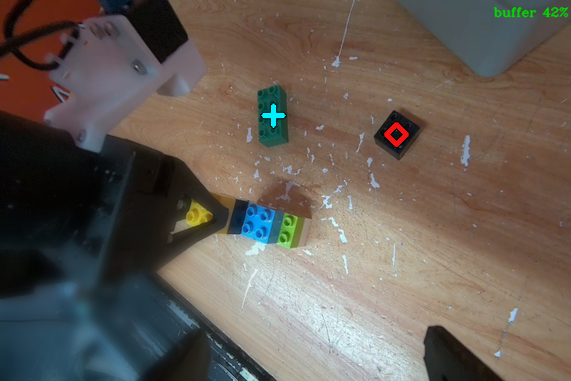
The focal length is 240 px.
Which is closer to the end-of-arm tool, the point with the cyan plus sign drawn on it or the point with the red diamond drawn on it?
point with the red diamond drawn on it
